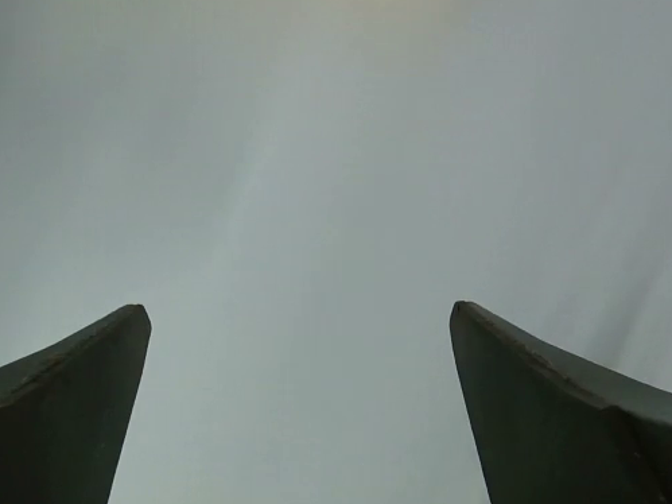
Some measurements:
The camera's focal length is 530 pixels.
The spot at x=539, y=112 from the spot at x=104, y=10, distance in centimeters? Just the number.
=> 30.7
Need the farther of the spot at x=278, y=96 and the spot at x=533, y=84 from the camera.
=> spot at x=533, y=84
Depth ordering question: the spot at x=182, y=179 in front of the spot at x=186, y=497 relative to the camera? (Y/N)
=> Y
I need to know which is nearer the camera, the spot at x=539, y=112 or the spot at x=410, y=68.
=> spot at x=410, y=68
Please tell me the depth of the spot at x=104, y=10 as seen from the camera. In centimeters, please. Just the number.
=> 22.4
